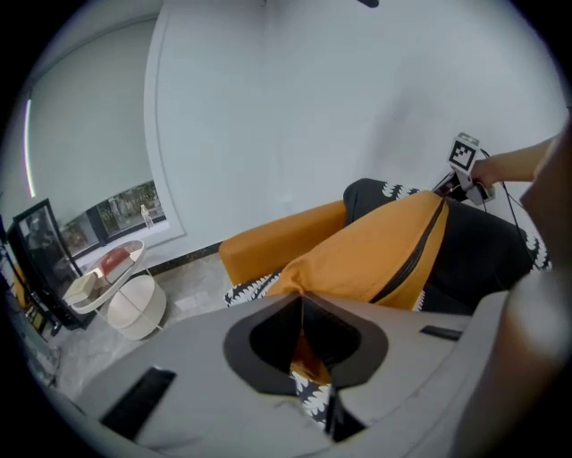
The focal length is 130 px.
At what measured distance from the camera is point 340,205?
1.948ft

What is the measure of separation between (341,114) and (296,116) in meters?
0.36

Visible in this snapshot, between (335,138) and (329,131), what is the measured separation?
6.0 centimetres

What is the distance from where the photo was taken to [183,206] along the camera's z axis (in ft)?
2.86

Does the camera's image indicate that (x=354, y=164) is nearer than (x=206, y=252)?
Yes

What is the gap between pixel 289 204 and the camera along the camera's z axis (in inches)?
43.81

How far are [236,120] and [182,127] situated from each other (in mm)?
400

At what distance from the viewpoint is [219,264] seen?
1025mm

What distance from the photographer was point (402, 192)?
42.2 cm

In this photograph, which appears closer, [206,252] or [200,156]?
[200,156]

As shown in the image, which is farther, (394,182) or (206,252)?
(206,252)

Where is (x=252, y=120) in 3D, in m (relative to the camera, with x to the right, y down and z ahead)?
(-0.318, -0.834, 0.881)

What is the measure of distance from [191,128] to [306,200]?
1.00 meters

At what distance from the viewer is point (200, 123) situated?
716 millimetres

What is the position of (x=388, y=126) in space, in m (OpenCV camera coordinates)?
(0.378, -0.391, 0.390)

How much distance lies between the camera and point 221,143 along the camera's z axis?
2.782 feet

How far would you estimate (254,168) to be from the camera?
1048 mm

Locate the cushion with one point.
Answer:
(383, 254)
